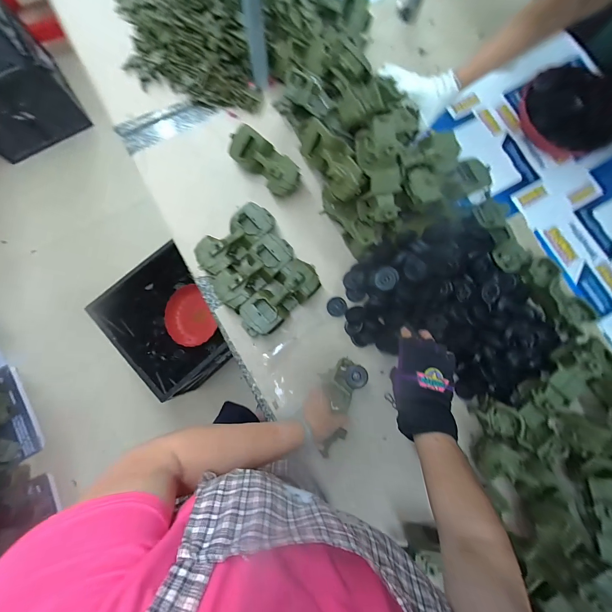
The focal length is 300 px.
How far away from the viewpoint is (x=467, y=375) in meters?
0.66

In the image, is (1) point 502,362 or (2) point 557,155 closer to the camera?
(1) point 502,362

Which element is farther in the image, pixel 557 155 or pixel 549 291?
pixel 557 155

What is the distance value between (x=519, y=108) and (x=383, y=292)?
0.71m

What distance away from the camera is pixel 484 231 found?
0.67 m

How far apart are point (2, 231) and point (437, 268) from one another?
1.98 meters

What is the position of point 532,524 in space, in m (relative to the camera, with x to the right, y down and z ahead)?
(0.437, 0.423, 0.578)

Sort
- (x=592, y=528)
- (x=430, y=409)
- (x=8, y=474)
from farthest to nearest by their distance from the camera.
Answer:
(x=8, y=474), (x=592, y=528), (x=430, y=409)

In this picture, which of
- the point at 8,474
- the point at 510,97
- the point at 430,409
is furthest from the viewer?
the point at 8,474

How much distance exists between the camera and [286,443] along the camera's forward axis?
454mm

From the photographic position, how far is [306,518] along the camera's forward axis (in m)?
0.26

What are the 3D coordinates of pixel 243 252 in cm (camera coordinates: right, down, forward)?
(-14.0, -12.0, 66.9)

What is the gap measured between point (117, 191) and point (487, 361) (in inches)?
70.95

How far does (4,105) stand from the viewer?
1298 mm

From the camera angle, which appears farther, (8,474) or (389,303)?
(8,474)

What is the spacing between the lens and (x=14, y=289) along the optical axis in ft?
4.73

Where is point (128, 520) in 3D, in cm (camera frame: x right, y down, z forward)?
(-13.2, 15.9, 22.2)

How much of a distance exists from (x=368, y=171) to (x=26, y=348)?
67.42 inches

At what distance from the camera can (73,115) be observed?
59.20 inches

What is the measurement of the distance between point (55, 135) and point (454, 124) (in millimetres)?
1871

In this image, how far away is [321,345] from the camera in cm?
67.3

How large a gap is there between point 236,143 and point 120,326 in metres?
0.90

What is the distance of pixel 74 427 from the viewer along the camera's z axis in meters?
1.35
